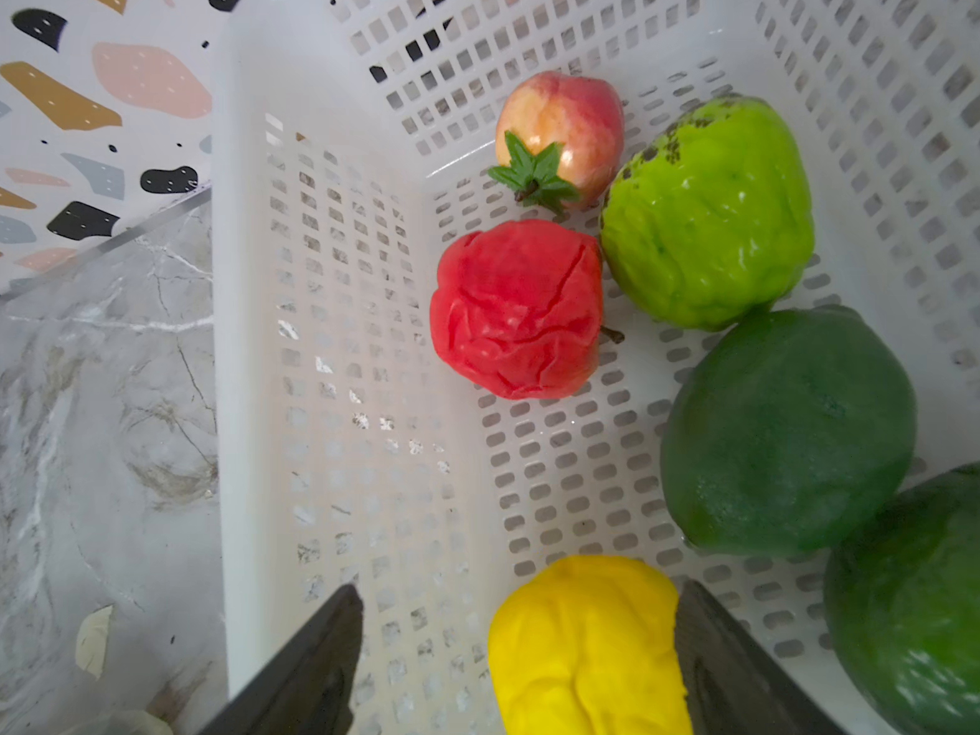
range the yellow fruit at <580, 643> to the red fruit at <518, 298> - 9.8cm
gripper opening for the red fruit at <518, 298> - 5.9cm
